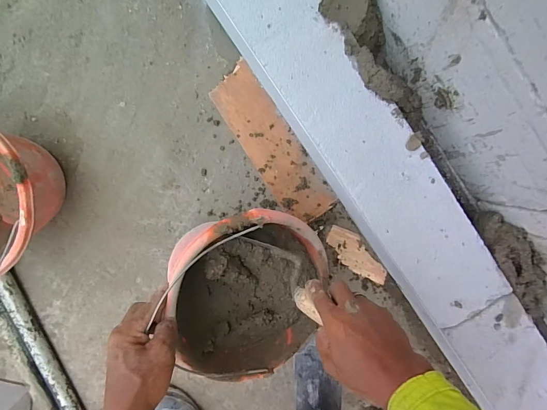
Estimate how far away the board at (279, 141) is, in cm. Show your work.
Edge pixels: (224, 76), (318, 217)
True span ≈ 29.5 cm
Apparent span = √((318 - 224)² + (217 - 76)²) = 169 px
Focal length ≈ 340 px
Depth = focal length × true span / apparent span = 340 × 29.5 / 169 = 59.3 cm
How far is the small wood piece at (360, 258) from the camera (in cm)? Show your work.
Edge pixels: (333, 224), (380, 285)
True span ≈ 14.0 cm
Apparent span = √((380 - 333)² + (285 - 224)²) = 77 px
Depth = focal length × true span / apparent span = 340 × 14.0 / 77 = 61.8 cm
